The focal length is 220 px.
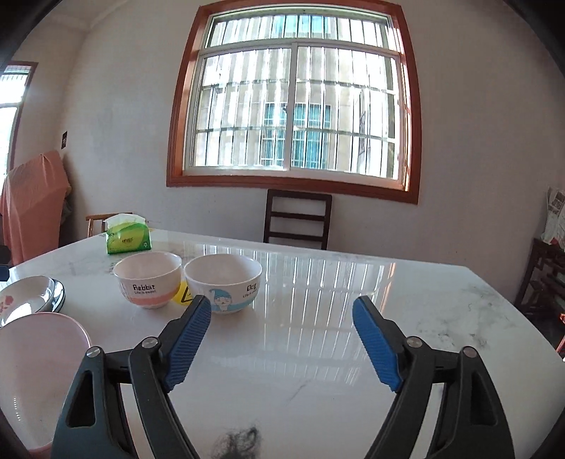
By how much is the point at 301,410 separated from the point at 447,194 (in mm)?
1345

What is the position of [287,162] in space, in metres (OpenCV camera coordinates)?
(0.035, -0.458, 1.224)

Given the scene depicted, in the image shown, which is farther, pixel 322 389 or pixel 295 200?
pixel 295 200

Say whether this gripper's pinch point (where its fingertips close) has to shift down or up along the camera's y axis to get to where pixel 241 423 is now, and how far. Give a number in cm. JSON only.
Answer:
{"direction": "down", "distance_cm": 12.0}

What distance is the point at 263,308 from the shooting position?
32.0cm

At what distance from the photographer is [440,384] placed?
15.3cm

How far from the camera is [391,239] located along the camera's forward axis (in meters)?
1.112

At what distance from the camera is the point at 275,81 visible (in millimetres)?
1167

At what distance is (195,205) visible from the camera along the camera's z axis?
1252 millimetres

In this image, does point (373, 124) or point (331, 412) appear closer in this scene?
point (331, 412)

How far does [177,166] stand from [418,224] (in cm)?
152.4

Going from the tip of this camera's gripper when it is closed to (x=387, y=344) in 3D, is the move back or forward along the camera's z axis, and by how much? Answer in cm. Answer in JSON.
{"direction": "back", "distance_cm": 6.0}

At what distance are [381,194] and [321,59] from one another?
101.9 centimetres

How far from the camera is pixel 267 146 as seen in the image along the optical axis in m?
1.294

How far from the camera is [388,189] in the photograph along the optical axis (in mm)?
1056

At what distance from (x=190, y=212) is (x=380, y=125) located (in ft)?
4.407

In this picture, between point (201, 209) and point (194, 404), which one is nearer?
point (194, 404)

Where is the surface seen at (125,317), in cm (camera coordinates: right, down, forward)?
(-22.7, 11.3, 24.3)

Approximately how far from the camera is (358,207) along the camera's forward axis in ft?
3.626

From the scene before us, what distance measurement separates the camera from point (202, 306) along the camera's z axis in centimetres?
9.6

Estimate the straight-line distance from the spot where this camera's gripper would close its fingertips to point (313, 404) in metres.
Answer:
0.123

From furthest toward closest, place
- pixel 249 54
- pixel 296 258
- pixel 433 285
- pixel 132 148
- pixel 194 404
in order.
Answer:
pixel 132 148 → pixel 249 54 → pixel 296 258 → pixel 433 285 → pixel 194 404

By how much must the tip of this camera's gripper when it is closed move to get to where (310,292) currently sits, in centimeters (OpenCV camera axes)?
(5.1, 5.8, 24.7)

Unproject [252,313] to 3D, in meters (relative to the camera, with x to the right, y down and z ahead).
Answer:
(-0.043, 0.107, 0.306)

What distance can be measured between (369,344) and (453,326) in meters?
0.311

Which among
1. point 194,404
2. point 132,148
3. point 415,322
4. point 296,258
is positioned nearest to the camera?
point 194,404

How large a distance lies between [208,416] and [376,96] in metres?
1.629
